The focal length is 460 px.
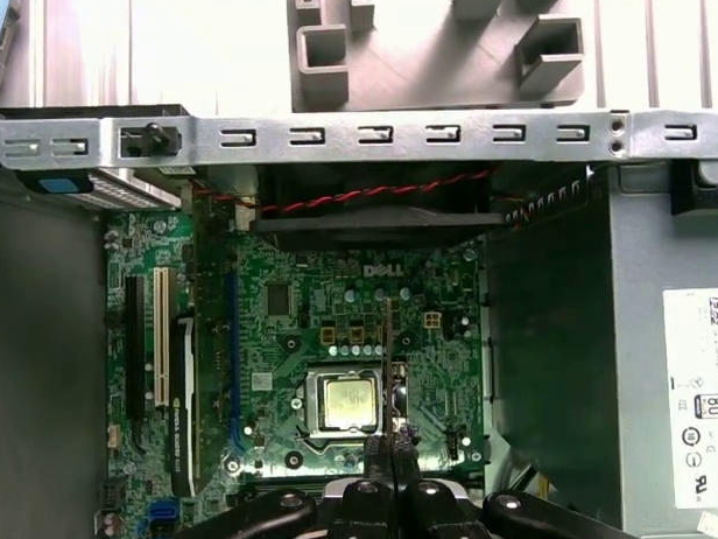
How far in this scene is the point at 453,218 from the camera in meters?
0.16

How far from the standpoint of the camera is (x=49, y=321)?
243 millimetres

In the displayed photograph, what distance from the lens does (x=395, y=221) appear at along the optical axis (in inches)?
6.40

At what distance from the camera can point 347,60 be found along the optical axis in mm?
319

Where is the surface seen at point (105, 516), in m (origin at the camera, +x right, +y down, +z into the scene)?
(-0.158, 0.154, 0.283)

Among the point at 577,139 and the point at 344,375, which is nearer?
the point at 577,139

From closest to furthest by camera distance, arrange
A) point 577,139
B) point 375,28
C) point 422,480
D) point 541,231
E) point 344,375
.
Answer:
point 422,480
point 577,139
point 541,231
point 344,375
point 375,28

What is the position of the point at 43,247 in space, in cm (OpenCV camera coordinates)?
(-16.6, -1.1, 24.1)

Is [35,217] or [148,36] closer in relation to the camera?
[35,217]

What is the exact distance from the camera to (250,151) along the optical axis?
148mm

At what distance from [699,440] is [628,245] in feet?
0.24

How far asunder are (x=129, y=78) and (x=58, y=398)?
0.705ft

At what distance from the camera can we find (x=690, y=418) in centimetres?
16.4

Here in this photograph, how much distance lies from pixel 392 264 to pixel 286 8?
19.5 cm

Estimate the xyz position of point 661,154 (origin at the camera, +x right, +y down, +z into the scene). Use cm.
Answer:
(10.2, -3.9, 15.4)

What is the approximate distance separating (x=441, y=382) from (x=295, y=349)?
0.10m

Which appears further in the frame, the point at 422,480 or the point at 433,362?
the point at 433,362

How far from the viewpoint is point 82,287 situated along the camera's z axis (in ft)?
0.91

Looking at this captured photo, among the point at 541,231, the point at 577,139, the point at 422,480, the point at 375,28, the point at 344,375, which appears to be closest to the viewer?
the point at 422,480

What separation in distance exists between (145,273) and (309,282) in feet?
0.35

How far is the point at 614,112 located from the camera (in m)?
0.15

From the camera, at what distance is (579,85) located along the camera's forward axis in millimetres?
324

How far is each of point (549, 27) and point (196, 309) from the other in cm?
27.1
